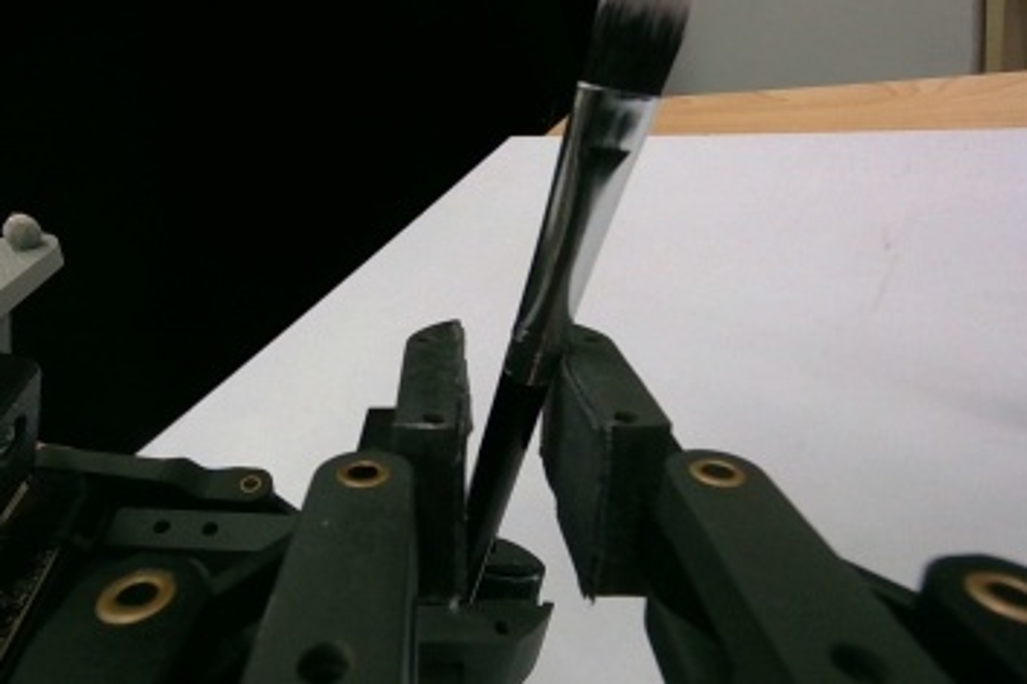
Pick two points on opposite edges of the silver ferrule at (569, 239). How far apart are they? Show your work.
Real span ≈ 4.0 cm
Edges: (522, 381), (620, 90)
Span in pixels = sqrt((620 - 522)^2 + (381 - 90)^2) = 307 px
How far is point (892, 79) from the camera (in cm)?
128.1
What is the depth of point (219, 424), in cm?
44.3
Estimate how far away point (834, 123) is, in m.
0.417
